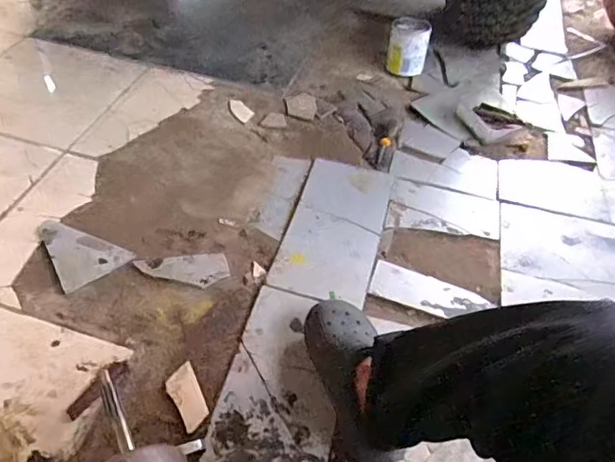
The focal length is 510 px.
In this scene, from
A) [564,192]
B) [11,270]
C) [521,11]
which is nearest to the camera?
[11,270]

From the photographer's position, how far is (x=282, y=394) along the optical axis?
32.21 inches

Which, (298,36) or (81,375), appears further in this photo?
(298,36)

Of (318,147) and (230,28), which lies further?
(230,28)

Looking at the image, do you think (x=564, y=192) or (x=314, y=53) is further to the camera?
(x=314, y=53)

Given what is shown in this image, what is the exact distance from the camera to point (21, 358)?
835 millimetres

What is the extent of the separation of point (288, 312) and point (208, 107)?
0.650m

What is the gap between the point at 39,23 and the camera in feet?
5.090

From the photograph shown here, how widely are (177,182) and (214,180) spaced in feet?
0.263

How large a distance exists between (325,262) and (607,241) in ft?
2.008

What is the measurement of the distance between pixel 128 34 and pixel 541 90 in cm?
122.8

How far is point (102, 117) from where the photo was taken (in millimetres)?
1273

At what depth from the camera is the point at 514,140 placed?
1.348 meters

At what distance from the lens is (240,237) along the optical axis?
1050 mm

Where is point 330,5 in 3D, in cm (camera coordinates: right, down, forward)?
(7.7, -74.8, 172.6)

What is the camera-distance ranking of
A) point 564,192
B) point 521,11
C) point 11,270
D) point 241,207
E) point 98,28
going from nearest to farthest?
point 11,270
point 241,207
point 564,192
point 521,11
point 98,28

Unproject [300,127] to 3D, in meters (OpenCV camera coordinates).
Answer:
(-0.017, -0.261, 1.305)

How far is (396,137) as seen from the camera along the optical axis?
51.07 inches

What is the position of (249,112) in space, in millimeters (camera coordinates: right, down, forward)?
(-150, -305, 1328)

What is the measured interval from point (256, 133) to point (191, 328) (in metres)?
0.572

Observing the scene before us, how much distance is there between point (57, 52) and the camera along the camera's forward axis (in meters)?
1.459

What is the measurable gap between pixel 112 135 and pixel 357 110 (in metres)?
0.628

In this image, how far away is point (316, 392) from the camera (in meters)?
0.822
